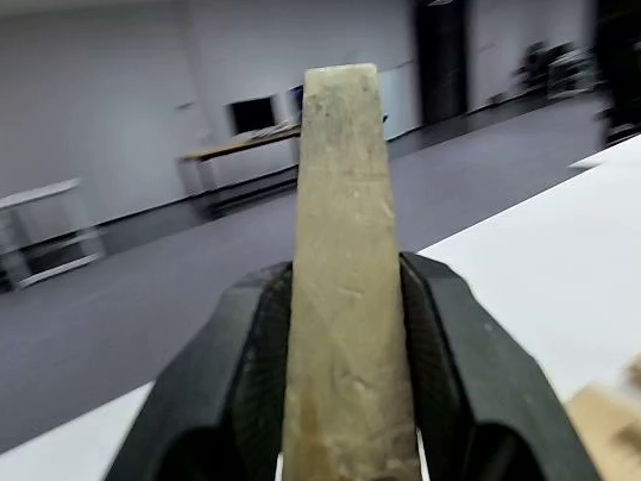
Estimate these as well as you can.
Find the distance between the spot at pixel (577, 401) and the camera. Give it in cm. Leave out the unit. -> 24.3
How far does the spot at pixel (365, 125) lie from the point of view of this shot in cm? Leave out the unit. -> 10.9
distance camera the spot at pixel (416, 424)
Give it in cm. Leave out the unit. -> 6.8
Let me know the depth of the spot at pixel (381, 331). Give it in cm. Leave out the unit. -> 7.6
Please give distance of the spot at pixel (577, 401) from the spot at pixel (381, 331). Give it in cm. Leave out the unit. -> 25.1
